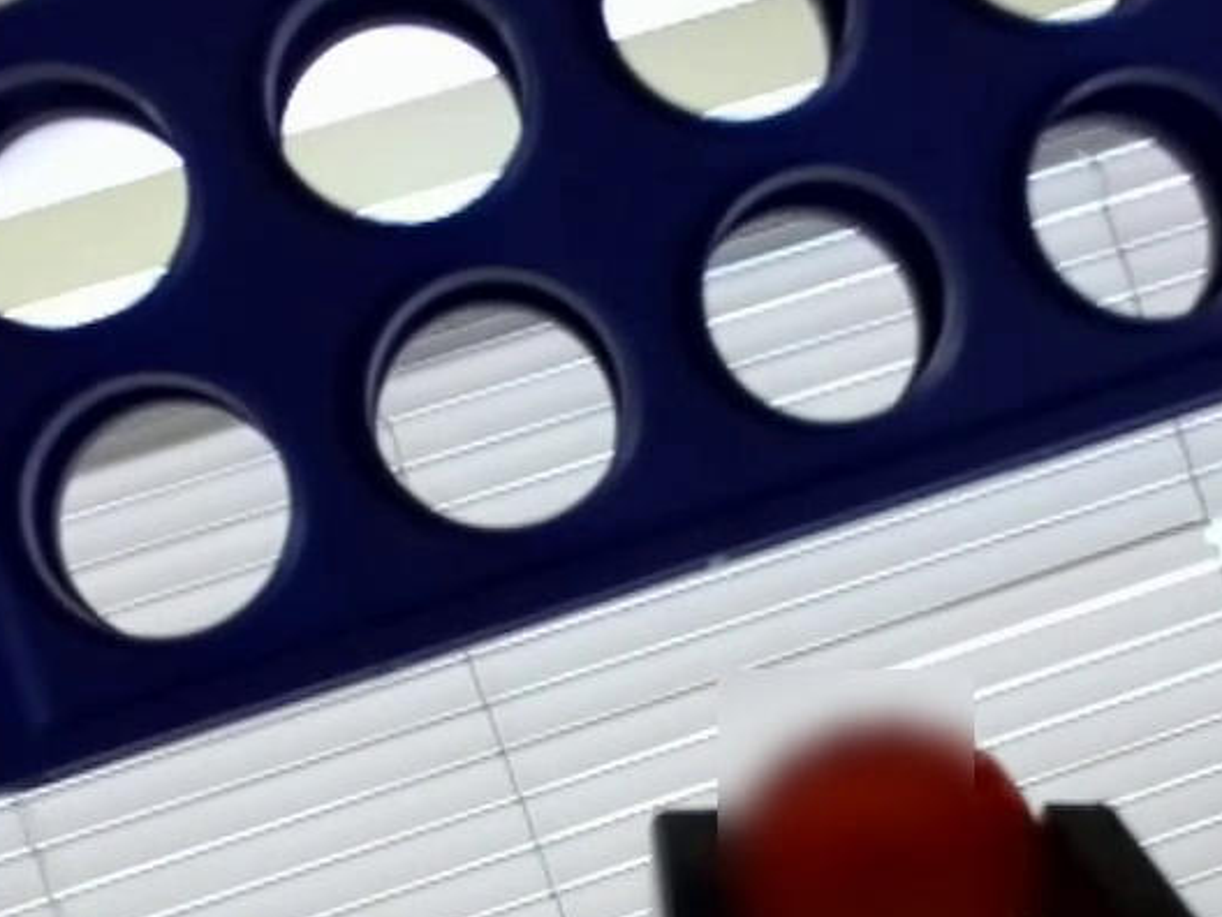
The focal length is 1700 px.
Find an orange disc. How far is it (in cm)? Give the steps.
Location: (882, 855)
Edges: (727, 871), (1035, 871)
Span in the image = 1035 - 727 = 308 px
Actual span ≈ 2.9 cm
Depth = focal length · actual span / span in the image = 1700 · 2.9 / 308 = 16.0 cm
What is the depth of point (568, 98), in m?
0.168
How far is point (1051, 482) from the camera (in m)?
0.736
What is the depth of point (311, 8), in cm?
16.7
